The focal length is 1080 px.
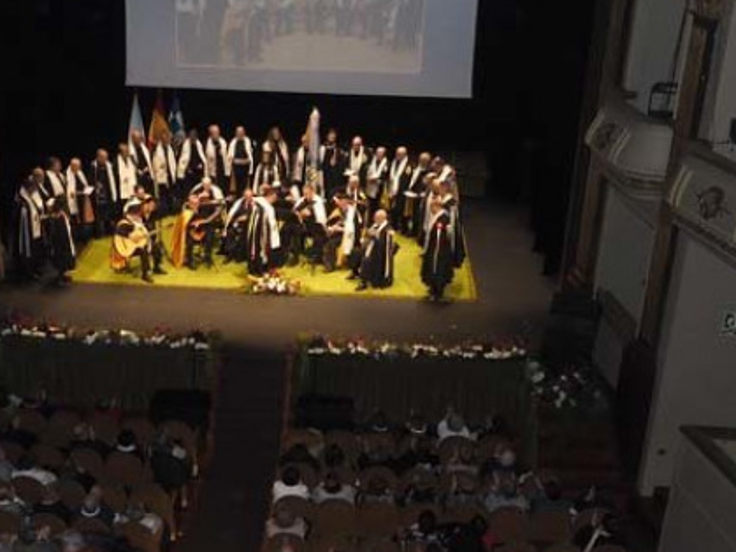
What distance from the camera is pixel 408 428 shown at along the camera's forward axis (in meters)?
14.5

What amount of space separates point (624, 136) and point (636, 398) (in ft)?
11.2

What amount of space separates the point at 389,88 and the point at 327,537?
1030cm

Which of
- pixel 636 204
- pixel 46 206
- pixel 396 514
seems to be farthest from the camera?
pixel 46 206

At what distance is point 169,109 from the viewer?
22393 mm

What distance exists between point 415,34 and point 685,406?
8.87 m

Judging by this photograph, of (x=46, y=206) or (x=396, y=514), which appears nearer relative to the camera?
(x=396, y=514)

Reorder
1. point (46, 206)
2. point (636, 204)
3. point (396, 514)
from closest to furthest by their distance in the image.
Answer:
point (396, 514), point (636, 204), point (46, 206)

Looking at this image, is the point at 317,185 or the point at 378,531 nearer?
the point at 378,531

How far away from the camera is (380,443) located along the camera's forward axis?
14.0 meters

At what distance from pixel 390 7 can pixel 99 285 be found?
7175 mm

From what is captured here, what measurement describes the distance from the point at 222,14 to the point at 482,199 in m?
6.87

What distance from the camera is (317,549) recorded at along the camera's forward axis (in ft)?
38.1

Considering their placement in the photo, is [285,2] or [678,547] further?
[285,2]

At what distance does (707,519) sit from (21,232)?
11.8m

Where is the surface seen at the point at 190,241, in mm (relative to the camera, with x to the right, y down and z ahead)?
(-3123, -605, 18842)

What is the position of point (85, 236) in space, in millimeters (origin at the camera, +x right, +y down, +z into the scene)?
(-5152, -727, 19336)

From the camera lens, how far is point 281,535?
37.7ft

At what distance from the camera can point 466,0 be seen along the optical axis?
19.7 meters

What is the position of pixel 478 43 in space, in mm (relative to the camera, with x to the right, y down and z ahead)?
(2080, -4443, 21211)

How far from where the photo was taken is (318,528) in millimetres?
12200

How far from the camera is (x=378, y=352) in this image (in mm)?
15338

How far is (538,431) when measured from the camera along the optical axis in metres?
15.1
